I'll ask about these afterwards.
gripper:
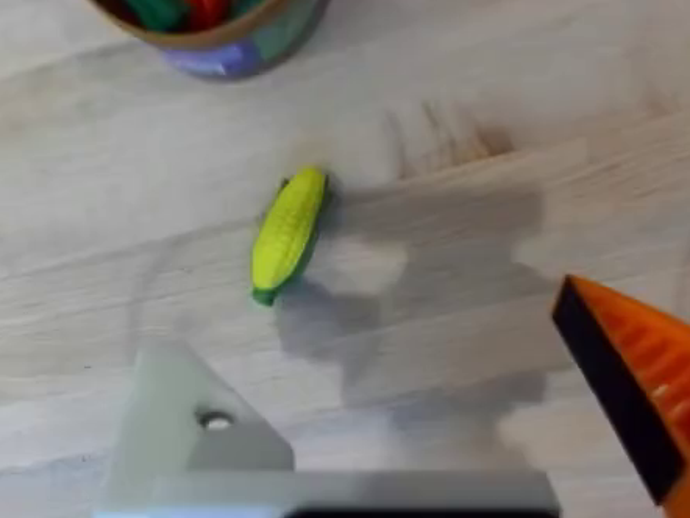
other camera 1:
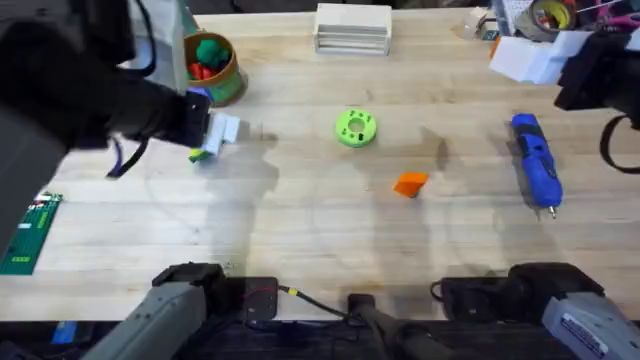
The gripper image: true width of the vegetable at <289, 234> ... 3.7 cm
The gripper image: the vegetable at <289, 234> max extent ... 9.2 cm
